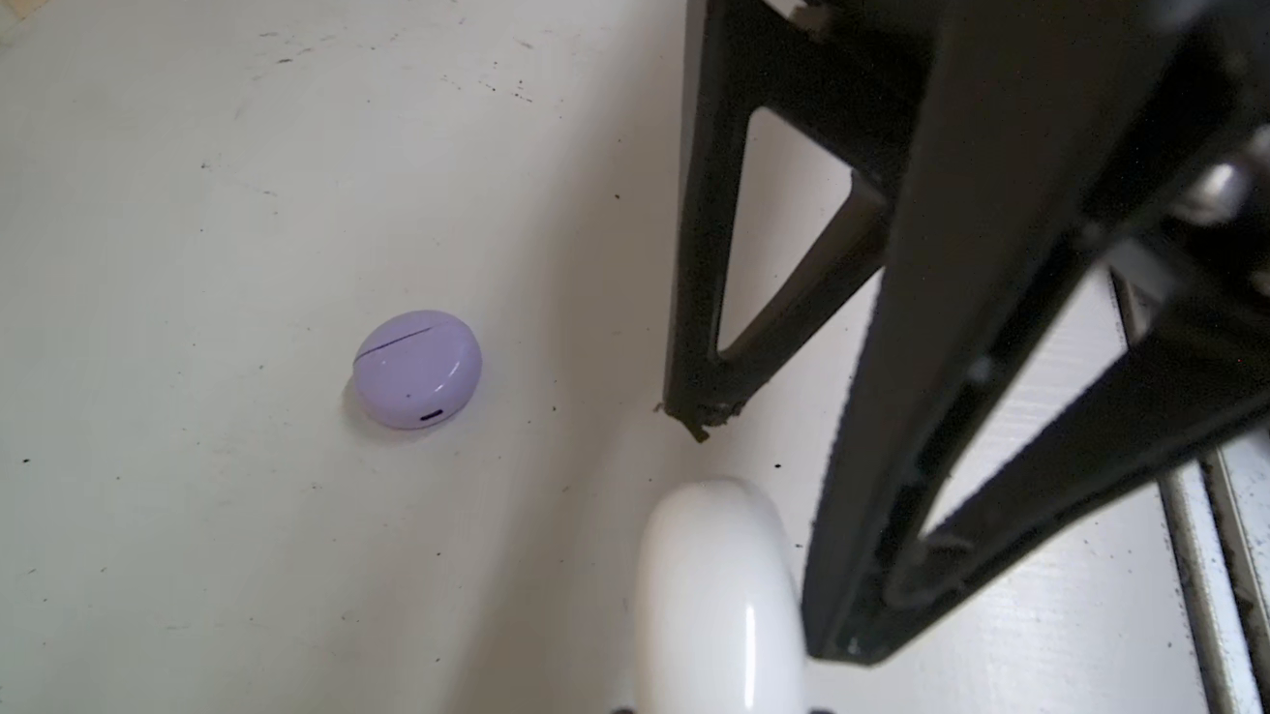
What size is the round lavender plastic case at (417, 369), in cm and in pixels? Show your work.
Physical size ≈ 4.8 cm
Opposite edges: (392, 318), (443, 420)
Apparent size = √((443 − 392)² + (420 − 318)²) = 114 px
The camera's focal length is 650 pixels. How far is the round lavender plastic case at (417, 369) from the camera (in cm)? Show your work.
Distance = focal length × physical size ÷ apparent size = 650 × 4.8 ÷ 114 = 27.4 cm
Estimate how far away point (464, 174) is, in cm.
35.2
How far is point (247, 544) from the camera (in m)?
0.241
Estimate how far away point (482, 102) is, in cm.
38.7
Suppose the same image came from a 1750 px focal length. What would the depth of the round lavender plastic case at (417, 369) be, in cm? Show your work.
Distance = focal length × physical size ÷ apparent size = 1750 × 4.8 ÷ 114 = 73.7 cm
